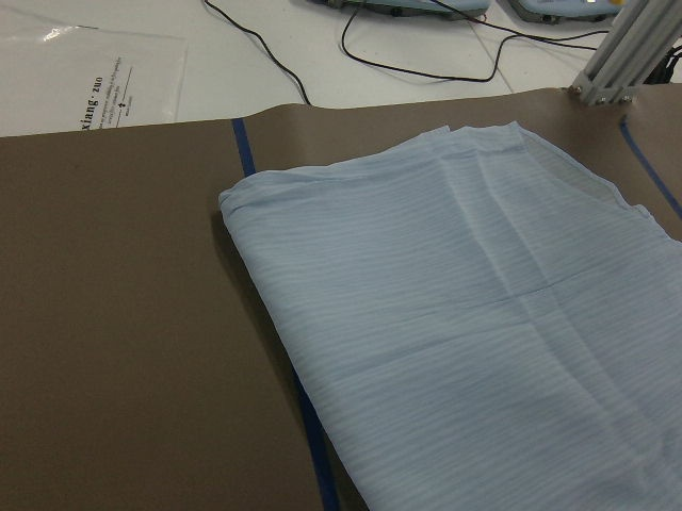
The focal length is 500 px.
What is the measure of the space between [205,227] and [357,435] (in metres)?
0.196

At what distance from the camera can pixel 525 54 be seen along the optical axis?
2.499 ft

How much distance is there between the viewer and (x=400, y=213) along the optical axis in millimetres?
418

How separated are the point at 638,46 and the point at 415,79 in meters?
0.287

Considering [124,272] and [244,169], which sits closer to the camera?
[124,272]

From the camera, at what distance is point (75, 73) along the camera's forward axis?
58.3 centimetres

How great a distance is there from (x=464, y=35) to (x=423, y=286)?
1.770 feet

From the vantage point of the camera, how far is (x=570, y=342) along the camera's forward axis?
382mm

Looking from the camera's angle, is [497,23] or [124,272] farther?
[497,23]

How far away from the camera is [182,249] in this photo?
1.241 ft

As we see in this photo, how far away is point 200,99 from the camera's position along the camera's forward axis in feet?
1.983

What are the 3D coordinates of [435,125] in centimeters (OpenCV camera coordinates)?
(9.3, -13.3, 49.4)

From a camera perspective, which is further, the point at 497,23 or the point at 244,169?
the point at 497,23

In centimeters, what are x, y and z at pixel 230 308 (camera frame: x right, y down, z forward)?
(-8.1, 3.6, 36.0)

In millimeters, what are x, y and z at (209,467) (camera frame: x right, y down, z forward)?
(-81, 128, 302)

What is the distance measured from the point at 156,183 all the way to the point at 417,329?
23.9cm

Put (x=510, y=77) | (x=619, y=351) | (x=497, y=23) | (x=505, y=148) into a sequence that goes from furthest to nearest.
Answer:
(x=497, y=23) → (x=510, y=77) → (x=505, y=148) → (x=619, y=351)

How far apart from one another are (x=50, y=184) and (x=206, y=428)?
9.11 inches

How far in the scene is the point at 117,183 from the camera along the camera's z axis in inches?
15.70

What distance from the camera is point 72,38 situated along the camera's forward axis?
24.19 inches

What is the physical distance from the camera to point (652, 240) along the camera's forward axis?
450mm

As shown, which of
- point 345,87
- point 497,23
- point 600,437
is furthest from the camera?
point 497,23

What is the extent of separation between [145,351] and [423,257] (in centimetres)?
21.8
